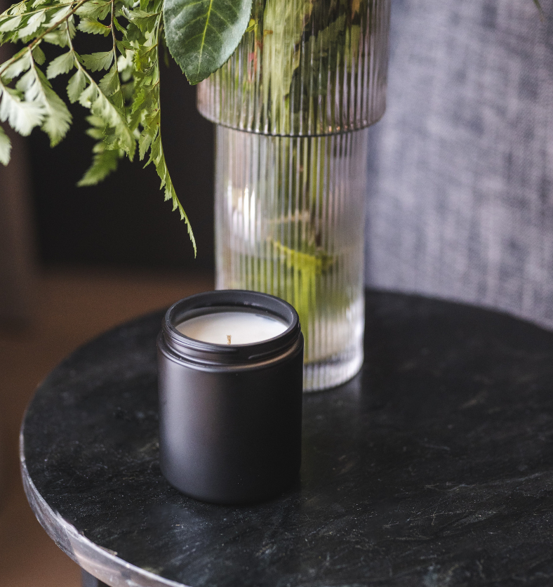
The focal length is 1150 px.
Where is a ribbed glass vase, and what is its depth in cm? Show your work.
Location: (297, 235)
Opposite edges: (266, 136), (342, 380)
Size in pixels = √((342 - 266)² + (380 - 136)²) = 256 px
Physical size ≈ 14.8 cm
Depth = focal length × physical size / size in pixels = 1150 × 14.8 / 256 = 66.5 cm
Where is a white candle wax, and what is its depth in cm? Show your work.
Location: (232, 328)
Opposite edges: (176, 328), (287, 326)
Size in pixels = √((287 - 176)² + (328 - 326)²) = 111 px
Physical size ≈ 5.8 cm
Depth = focal length × physical size / size in pixels = 1150 × 5.8 / 111 = 60.1 cm
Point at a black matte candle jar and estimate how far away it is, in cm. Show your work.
Location: (229, 399)
Opposite edges: (229, 503), (231, 290)
Size in pixels = √((231 - 229)² + (503 - 290)²) = 213 px
Physical size ≈ 10.6 cm
Depth = focal length × physical size / size in pixels = 1150 × 10.6 / 213 = 57.2 cm
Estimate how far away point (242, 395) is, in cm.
56.5
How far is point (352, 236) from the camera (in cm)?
68.1
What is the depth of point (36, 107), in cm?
53.4
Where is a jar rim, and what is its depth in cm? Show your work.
Location: (222, 305)
Opposite edges: (162, 328), (300, 324)
Size in pixels = √((300 - 162)² + (328 - 324)²) = 138 px
Physical size ≈ 7.0 cm
Depth = focal length × physical size / size in pixels = 1150 × 7.0 / 138 = 58.3 cm
